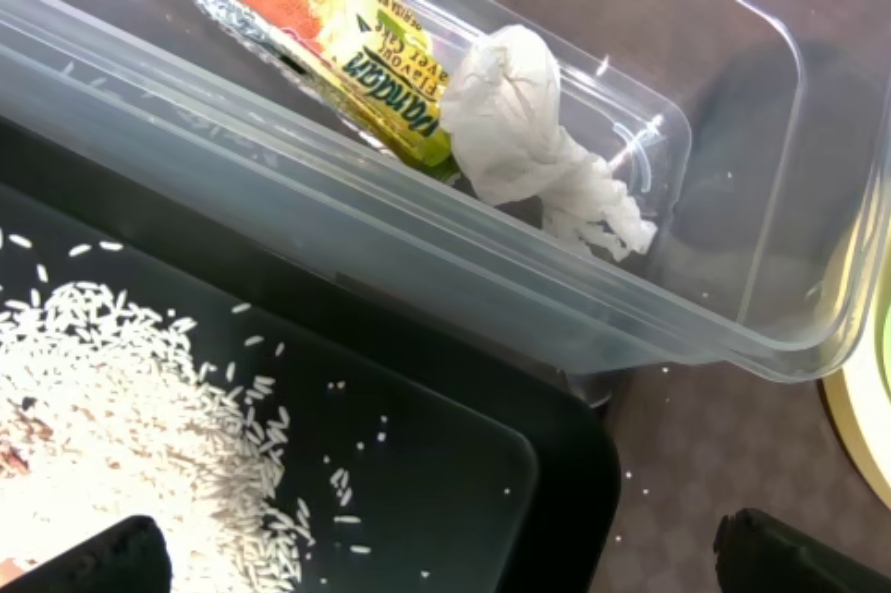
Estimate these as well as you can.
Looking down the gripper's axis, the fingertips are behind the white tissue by 12.0 cm.
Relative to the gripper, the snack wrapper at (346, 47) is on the left.
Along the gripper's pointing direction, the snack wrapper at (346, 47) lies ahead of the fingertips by 16.8 cm.
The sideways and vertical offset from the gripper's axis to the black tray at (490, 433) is 1.9 cm to the right and 5.5 cm down.
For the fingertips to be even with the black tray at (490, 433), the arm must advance 10.7 cm.
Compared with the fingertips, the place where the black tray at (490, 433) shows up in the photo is higher.
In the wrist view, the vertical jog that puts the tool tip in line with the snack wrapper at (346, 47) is 7.0 cm up.
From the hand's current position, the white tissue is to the right.
